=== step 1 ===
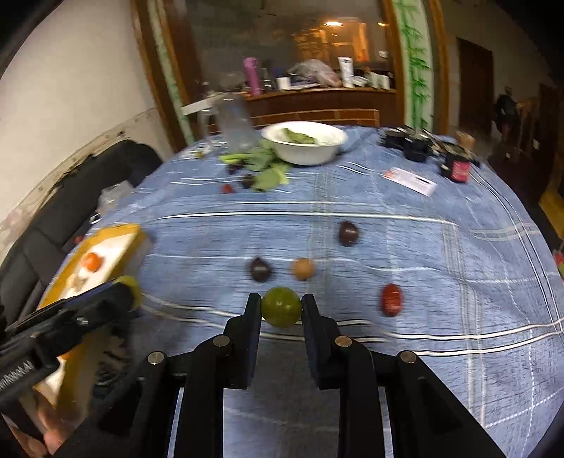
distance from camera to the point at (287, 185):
33.1 centimeters
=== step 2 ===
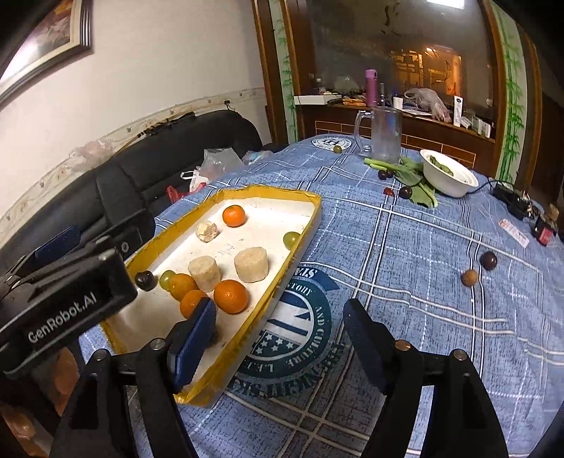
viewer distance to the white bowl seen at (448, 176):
29.8 centimeters
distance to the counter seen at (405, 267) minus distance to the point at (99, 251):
16.5 centimeters
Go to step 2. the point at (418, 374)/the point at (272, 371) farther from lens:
the point at (272, 371)
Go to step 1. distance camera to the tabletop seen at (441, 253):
18.7 centimeters
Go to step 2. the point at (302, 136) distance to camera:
136.1 centimeters
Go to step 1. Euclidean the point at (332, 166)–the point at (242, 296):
28.1 centimeters
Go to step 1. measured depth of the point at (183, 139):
140.1 centimeters
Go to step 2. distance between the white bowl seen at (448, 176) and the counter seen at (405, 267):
23.2 centimeters
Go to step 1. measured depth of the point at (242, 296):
20.3 centimeters
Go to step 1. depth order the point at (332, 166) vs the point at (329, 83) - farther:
the point at (329, 83)
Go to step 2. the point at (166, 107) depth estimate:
99.2 centimeters
